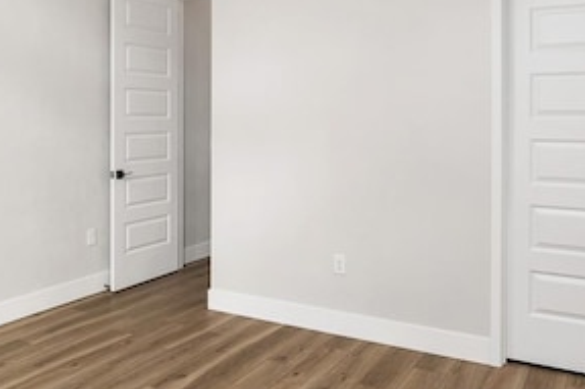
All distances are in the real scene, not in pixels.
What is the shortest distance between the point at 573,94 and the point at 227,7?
2.12 m

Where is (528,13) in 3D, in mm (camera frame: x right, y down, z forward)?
(1227, -957, 3481)

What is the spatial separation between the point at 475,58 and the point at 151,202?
107 inches

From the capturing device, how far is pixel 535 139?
140 inches

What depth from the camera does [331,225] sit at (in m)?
4.06

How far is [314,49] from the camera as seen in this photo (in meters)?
3.98

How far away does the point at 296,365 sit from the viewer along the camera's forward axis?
3.59m

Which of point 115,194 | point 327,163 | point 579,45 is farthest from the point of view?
point 115,194

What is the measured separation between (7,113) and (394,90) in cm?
238

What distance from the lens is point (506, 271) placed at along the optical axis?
3691 millimetres

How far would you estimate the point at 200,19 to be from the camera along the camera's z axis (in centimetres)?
586

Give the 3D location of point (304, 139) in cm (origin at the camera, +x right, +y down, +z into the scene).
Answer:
(7, -35, 408)

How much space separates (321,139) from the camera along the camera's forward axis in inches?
158

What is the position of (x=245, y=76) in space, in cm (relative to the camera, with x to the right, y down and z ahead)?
(-31, -77, 422)

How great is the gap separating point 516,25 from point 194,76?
119 inches

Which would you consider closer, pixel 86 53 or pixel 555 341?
pixel 555 341

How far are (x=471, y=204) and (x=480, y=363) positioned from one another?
826mm

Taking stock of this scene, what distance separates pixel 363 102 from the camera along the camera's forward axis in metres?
3.87

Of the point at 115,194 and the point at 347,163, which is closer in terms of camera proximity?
the point at 347,163

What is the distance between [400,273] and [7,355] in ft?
7.24

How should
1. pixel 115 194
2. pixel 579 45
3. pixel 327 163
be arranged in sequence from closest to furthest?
pixel 579 45 < pixel 327 163 < pixel 115 194

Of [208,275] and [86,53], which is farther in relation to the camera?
[208,275]

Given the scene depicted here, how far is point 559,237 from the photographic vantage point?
3.56 m
